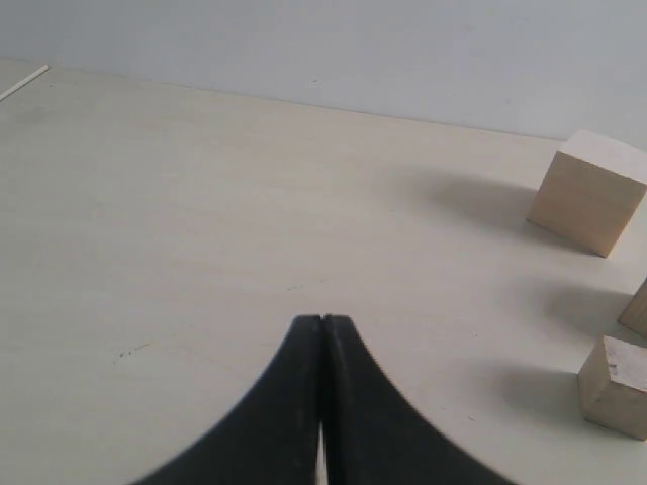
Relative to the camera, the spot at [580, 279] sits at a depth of 43.6 cm.
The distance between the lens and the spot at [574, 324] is 38.8 cm.
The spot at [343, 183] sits 52.4 cm from the camera.
